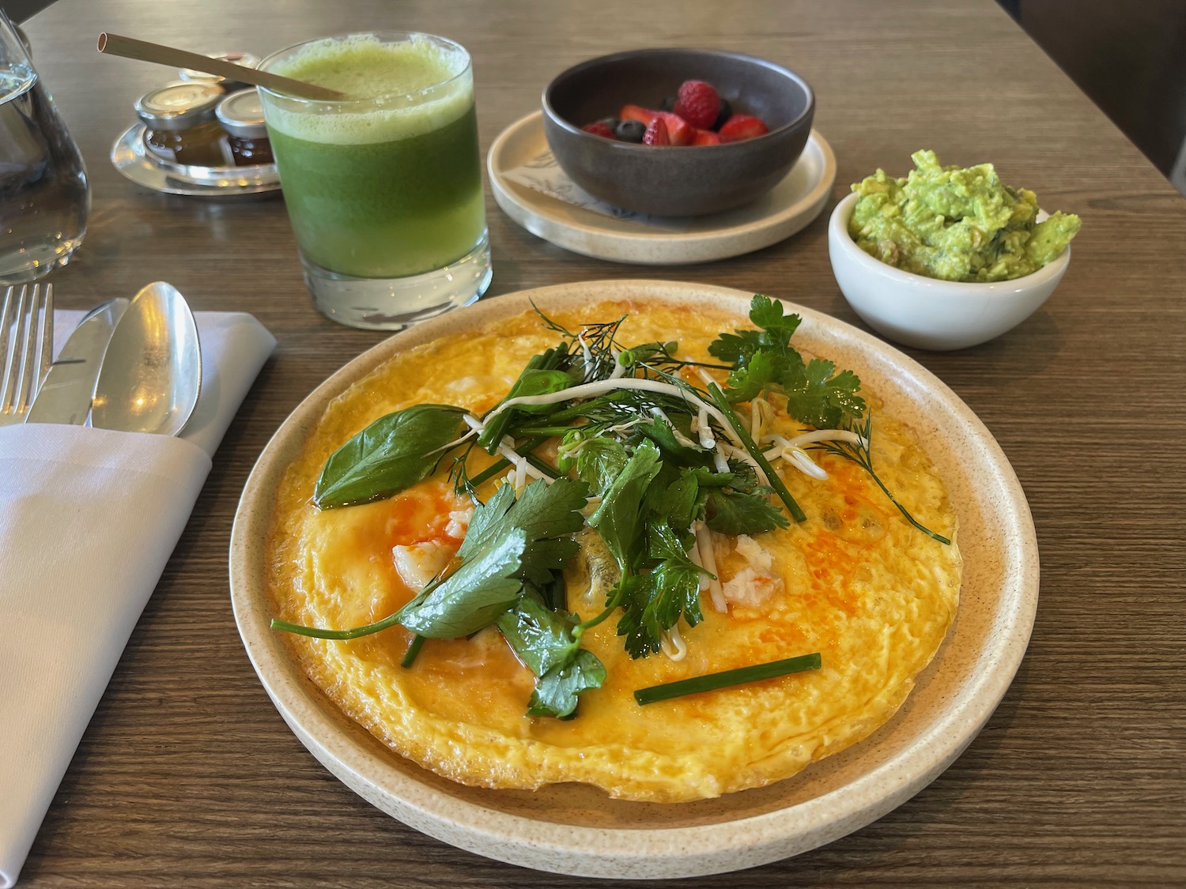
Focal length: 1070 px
Need the bigger of the dark ceramic bowl seen at (681, 163) and the herb garnish seen at (628, 480). -> The herb garnish.
How far from the camera would you say the dark ceramic bowl seen at (681, 163) is, in cm? -> 50.0cm.
Please, the length of the omelette, in cm? -> 21.8cm.
How wide must the gripper open to fit around the herb garnish seen at (628, 480), in cm? -> 13.2cm.
Kindly provide the distance between the dark ceramic bowl seen at (681, 163) and the omelette seen at (613, 554). [cm] -> 24.3cm.
